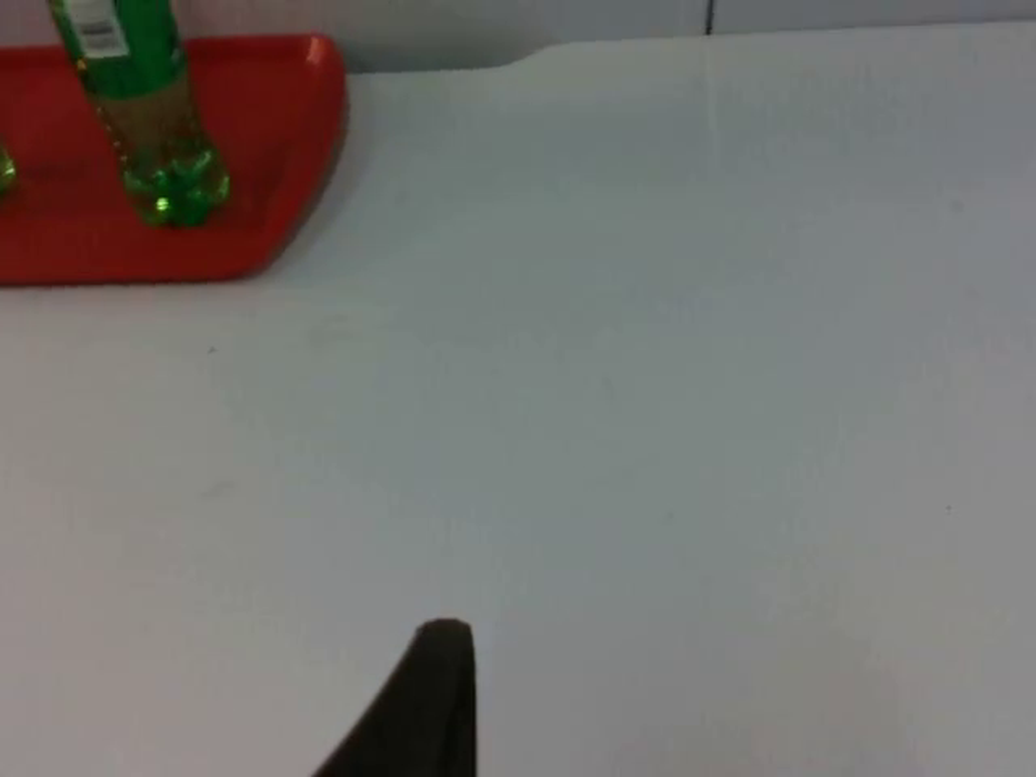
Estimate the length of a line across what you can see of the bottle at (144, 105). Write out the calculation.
True size ≈ 5.2 cm
Endpoints: (103, 119), (190, 90)
Size in the image = √((190 − 103)² + (119 − 90)²) = 92 px
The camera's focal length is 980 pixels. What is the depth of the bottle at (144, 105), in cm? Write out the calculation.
Depth = focal length × true size / size in the image = 980 × 5.2 / 92 = 55.4 cm
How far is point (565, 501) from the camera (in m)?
0.472
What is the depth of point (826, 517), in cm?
45.5
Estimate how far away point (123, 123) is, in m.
0.575
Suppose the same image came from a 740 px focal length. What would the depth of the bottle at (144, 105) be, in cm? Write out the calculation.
Depth = focal length × true size / size in the image = 740 × 5.2 / 92 = 41.8 cm
